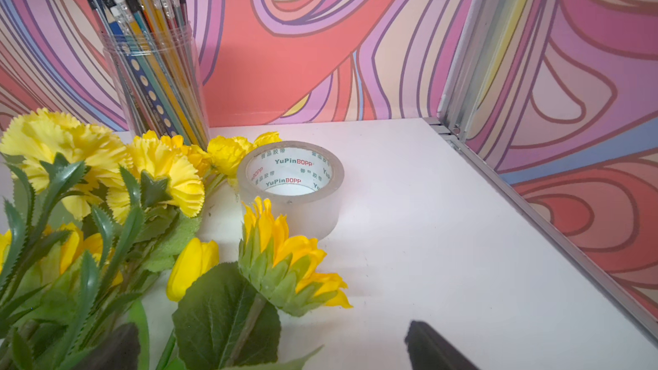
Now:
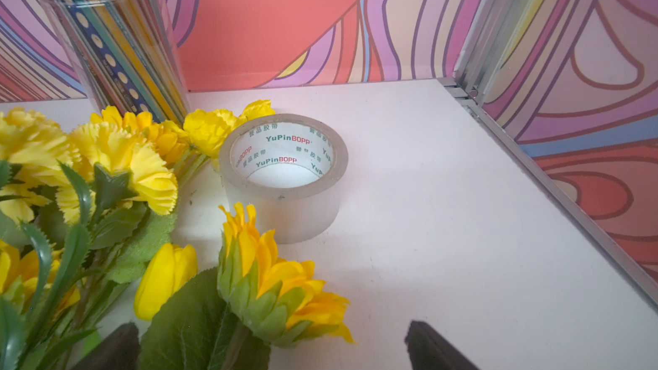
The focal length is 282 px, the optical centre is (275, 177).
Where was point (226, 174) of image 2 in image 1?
[243, 185]
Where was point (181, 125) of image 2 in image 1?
[204, 149]
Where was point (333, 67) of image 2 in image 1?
[331, 108]
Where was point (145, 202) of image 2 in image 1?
[177, 206]
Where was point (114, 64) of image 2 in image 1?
[155, 98]
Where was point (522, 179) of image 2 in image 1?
[497, 198]
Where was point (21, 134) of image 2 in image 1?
[97, 142]
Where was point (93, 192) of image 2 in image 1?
[140, 192]
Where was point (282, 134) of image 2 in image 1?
[288, 158]
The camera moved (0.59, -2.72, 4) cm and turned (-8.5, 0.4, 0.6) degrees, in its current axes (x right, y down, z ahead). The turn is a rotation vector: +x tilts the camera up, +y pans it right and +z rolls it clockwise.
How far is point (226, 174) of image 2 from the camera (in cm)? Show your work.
In image 1: (243, 185)
Lens distortion: small
Without the rotation = (243, 185) rotated by (8.5, -0.4, -0.6) degrees = (241, 143)
Parallax in y = 143 - 174 = -31 px
Pixels from centre = 143 - 177 = -34 px
Depth = (focal length * move down - pixels from centre * move ahead) / parallax = (282 * (-2.72) - (-34) * 4) / (-31) = (-767.04 - (-136)) / (-31) = -631.04 / (-31) = 20.4 cm
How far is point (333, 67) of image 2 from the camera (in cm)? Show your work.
In image 1: (331, 108)
Lens distortion: small, but non-square pixels can throw off triangulation
Estimated depth ~ 39.7 cm
